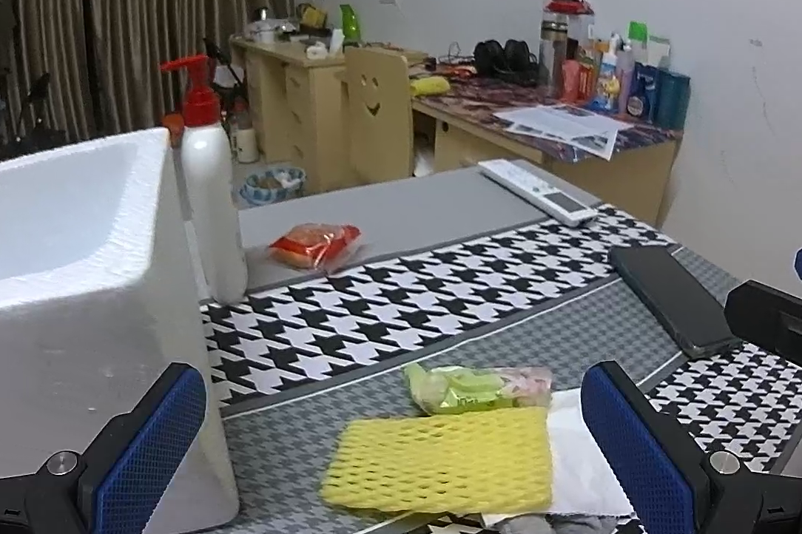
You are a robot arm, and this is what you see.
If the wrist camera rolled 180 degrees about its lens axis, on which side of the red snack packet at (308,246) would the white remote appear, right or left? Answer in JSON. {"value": "left"}
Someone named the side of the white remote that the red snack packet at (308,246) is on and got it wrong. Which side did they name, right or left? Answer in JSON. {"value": "right"}
